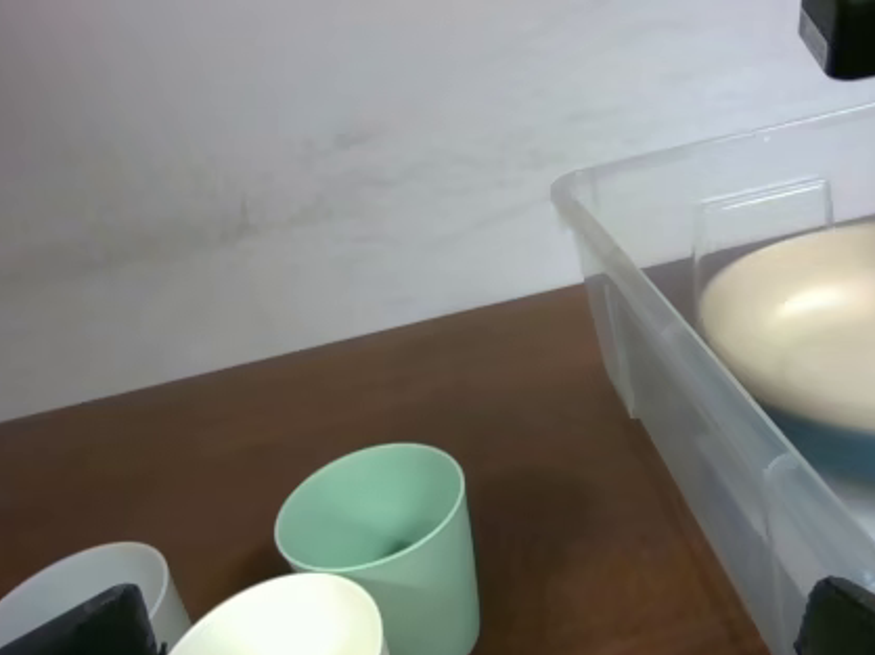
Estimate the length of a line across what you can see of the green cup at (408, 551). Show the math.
True span ≈ 9.7 cm
Edges: (328, 465), (478, 626)
Apparent span = sqrt((478 - 328)^2 + (626 - 465)^2) = 220 px
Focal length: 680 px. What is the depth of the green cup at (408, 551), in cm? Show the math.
Distance = focal length * true span / apparent span = 680 * 9.7 / 220 = 30.0 cm
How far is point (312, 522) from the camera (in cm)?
29.5
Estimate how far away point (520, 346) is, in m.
0.549
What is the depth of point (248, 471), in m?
0.474
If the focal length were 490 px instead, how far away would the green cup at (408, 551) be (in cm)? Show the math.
Distance = focal length * true span / apparent span = 490 * 9.7 / 220 = 21.6 cm
